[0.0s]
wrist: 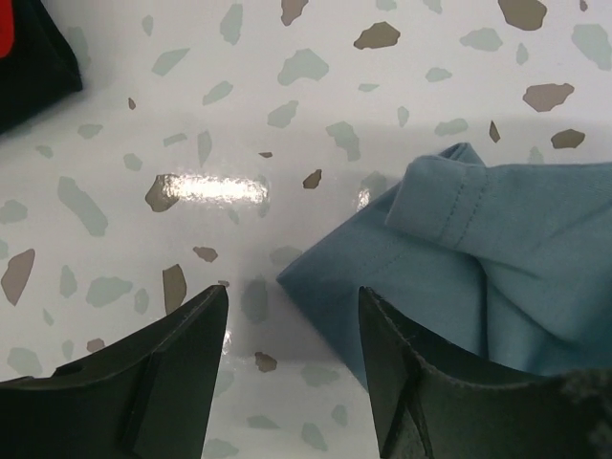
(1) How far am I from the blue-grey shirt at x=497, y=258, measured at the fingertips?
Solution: That's about 3.0 inches.
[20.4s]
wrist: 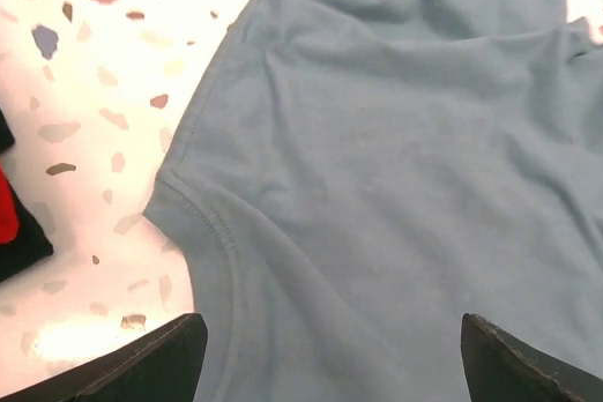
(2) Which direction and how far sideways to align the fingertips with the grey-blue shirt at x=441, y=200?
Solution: 2.5 inches right, more or less.
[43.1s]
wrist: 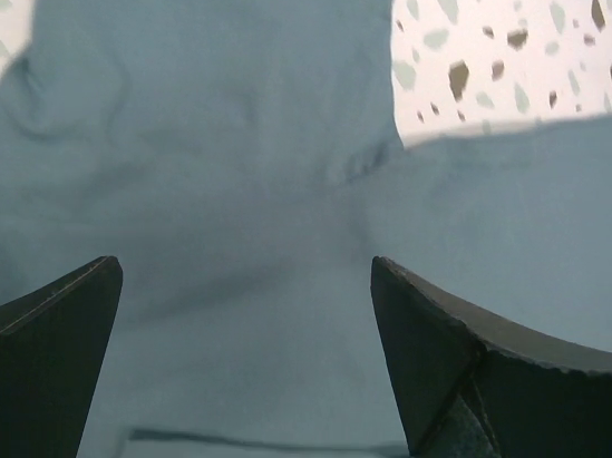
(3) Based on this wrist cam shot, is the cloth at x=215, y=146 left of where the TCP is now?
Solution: Yep.
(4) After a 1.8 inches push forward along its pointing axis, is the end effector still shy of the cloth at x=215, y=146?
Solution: Yep.
